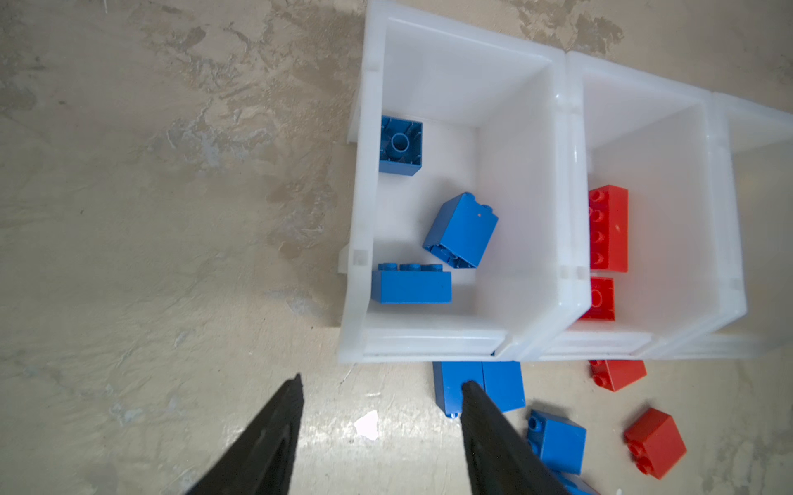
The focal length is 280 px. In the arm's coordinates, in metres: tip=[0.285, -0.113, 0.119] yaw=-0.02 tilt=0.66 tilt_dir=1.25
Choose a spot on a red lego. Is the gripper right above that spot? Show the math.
Red lego: pixel (654, 439)
Going straight down, the gripper lands at: (355, 356)
Error right in the image ≈ 0.251 m
Error up in the image ≈ -0.080 m
Image right, in the arm's axes = (cos(yaw), sin(yaw)) = (cos(-0.02), sin(-0.02)) = (1.000, -0.020)
Image up, in the arm's axes = (-sin(yaw), cos(yaw)) = (0.020, 1.000)
Move = error right × image right + error up × image up = 0.251 × (1.000, -0.020) + (-0.080) × (0.020, 1.000) = (0.249, -0.085) m
Goal = tip + move = (0.285, -0.113) + (0.249, -0.085) = (0.534, -0.198) m
Length of the move = √(0.249² + (-0.085)²) = 0.263 m
Lined up (within 0.02 m)? 0.263 ≥ 0.02, so no
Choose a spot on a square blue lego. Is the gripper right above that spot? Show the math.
Square blue lego: pixel (461, 232)
Going straight down, the gripper lands at: (355, 356)
Error right in the image ≈ 0.071 m
Error up in the image ≈ 0.069 m
Image right, in the arm's axes = (cos(yaw), sin(yaw)) = (cos(-0.02), sin(-0.02)) = (1.000, -0.020)
Image up, in the arm's axes = (-sin(yaw), cos(yaw)) = (0.020, 1.000)
Move = error right × image right + error up × image up = 0.071 × (1.000, -0.020) + 0.069 × (0.020, 1.000) = (0.072, 0.068) m
Goal = tip + move = (0.285, -0.113) + (0.072, 0.068) = (0.357, -0.045) m
Length of the move = √(0.072² + 0.068²) = 0.099 m
Lined up (within 0.02 m)? 0.099 ≥ 0.02, so no
